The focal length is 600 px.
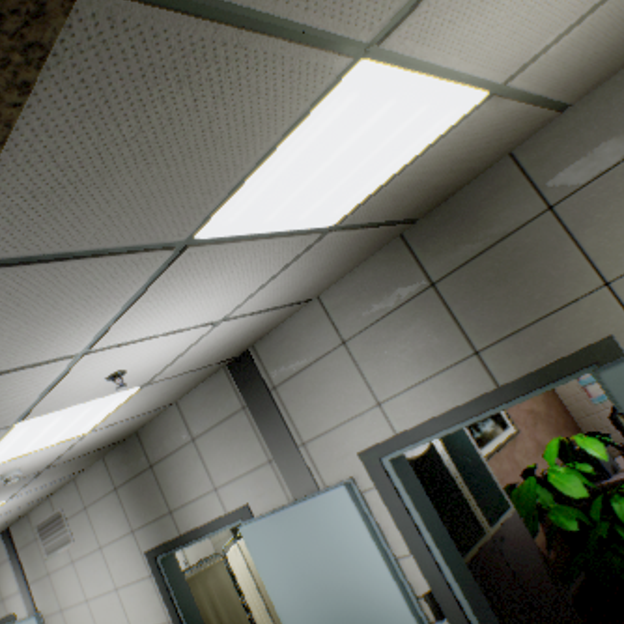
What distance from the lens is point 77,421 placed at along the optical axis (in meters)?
4.24

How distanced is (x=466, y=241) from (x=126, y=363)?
217cm

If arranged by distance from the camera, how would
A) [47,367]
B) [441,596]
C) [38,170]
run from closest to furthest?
[38,170] → [47,367] → [441,596]

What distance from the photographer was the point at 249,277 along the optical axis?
3153 millimetres

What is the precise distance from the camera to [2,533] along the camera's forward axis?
8.56m

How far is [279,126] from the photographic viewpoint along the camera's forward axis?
72.9 inches

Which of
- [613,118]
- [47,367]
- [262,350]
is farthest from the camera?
[262,350]

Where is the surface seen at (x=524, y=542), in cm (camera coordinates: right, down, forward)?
(168, 187, 535)

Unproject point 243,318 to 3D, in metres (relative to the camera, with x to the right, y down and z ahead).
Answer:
(-0.47, 0.03, 3.92)

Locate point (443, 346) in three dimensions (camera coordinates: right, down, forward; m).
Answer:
(0.79, 0.20, 3.96)

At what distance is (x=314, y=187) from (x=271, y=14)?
114 centimetres

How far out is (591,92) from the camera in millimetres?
3253

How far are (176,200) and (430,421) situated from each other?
2.67 meters

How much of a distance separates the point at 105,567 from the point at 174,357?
168 inches

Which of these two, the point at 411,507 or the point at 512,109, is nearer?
the point at 512,109

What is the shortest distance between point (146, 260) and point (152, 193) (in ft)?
1.65

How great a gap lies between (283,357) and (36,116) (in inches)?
143

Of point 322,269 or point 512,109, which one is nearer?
point 512,109

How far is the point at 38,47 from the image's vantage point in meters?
0.96

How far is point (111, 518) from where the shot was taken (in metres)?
6.68

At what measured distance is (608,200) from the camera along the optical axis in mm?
3301

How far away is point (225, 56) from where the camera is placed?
55.3 inches

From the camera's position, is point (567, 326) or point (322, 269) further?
point (322, 269)
